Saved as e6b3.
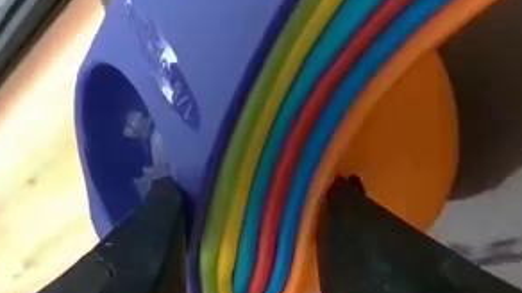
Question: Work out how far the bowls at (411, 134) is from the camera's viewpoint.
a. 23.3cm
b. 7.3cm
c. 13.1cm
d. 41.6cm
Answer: c

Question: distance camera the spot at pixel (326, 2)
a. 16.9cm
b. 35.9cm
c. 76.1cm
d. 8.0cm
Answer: d

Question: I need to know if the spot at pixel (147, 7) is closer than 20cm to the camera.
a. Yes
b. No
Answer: a

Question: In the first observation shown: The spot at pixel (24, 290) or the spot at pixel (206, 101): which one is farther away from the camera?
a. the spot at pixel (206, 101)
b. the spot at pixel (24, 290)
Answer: b

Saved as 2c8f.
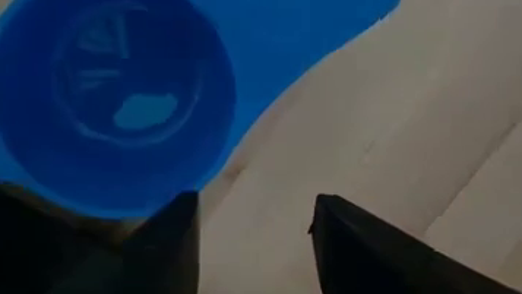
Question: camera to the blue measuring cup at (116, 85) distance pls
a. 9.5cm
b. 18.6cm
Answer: b

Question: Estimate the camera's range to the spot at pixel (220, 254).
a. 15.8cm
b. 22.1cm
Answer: b

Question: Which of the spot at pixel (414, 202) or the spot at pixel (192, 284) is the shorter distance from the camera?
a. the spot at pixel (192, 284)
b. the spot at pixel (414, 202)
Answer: a

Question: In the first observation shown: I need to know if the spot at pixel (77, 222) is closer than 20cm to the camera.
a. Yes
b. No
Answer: b

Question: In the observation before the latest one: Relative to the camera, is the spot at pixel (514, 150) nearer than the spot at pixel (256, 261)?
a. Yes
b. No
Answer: b

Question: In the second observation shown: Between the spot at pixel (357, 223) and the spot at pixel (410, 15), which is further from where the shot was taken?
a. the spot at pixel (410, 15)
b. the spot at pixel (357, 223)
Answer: a

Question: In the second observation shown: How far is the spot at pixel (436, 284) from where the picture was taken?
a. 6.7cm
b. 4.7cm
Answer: a

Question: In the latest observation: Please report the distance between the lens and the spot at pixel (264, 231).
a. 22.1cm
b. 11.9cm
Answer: a

